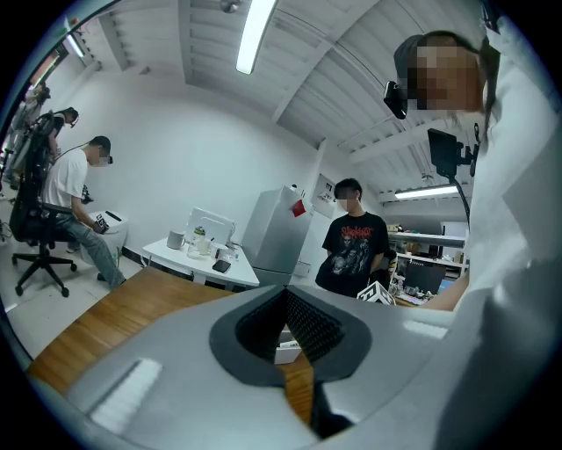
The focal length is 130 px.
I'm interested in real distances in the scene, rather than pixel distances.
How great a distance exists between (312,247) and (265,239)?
100.7 centimetres

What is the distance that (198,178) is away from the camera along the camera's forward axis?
4.890ft

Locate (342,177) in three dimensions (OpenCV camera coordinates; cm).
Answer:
(105.9, -79.6, 220.6)

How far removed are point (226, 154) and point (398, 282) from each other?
126.57 inches

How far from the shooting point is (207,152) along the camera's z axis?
1.52m

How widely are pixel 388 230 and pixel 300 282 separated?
2203 millimetres

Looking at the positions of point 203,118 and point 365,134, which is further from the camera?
point 365,134

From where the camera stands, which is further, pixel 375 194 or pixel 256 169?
pixel 375 194

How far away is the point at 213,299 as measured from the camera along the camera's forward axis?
1.375 feet

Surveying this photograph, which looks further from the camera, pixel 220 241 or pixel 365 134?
pixel 365 134

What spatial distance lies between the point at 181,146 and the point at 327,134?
7.645ft

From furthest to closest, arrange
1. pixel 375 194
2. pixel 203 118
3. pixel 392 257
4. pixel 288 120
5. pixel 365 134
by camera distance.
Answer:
pixel 375 194
pixel 288 120
pixel 365 134
pixel 203 118
pixel 392 257

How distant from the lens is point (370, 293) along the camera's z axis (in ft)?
0.74

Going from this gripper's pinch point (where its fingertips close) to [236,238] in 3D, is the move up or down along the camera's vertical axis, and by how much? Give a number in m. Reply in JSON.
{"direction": "down", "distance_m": 0.163}

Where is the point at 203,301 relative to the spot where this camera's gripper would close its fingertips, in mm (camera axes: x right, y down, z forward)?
(-286, 221, 270)

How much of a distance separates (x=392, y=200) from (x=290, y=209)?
132.28 inches

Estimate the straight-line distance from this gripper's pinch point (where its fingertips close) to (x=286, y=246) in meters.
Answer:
1.27

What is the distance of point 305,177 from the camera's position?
208.1cm

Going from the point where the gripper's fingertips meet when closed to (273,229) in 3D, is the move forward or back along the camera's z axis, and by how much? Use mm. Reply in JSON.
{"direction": "forward", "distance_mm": 1146}

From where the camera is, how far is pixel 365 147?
1.93 m

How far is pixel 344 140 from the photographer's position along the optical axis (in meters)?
2.02

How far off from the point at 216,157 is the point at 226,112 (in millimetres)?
803

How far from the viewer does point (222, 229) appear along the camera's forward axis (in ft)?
2.93

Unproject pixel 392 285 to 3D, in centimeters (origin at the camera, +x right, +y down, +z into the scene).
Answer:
(167.6, 97.3, 158.5)

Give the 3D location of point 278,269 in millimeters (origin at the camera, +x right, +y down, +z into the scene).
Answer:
(-46, 497, 1343)

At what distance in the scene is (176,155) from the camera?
4.452ft

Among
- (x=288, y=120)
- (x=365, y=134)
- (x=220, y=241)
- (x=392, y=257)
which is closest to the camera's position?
(x=220, y=241)
